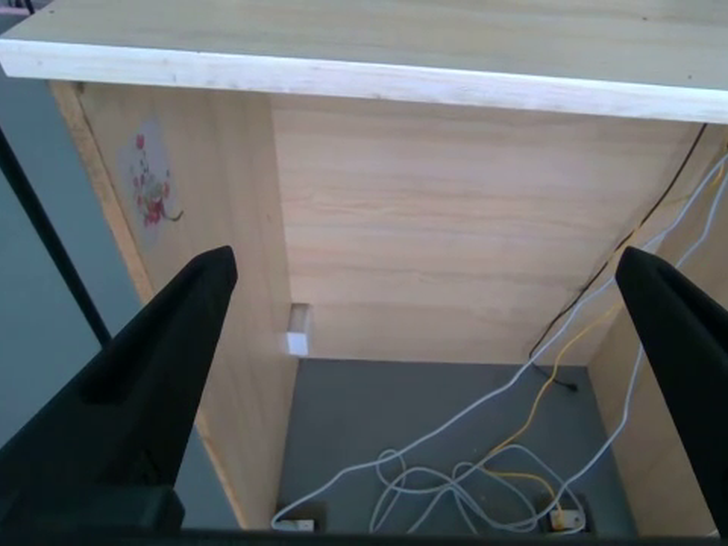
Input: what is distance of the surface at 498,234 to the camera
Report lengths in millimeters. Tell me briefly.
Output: Roughly 959 millimeters.
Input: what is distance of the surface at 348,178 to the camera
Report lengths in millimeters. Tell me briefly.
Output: Roughly 877 millimeters.
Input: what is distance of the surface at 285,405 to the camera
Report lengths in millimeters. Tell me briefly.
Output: Roughly 1090 millimeters.
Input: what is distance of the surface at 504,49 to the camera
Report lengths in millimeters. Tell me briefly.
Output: Roughly 260 millimeters.
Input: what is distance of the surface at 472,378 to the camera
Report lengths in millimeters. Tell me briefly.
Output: Roughly 1219 millimeters.
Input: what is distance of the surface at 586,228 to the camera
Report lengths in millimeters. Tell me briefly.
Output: Roughly 942 millimeters.
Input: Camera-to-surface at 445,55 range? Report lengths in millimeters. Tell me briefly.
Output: Maybe 248 millimeters.
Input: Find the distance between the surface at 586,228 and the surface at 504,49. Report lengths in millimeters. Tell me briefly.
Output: 766 millimeters or so.
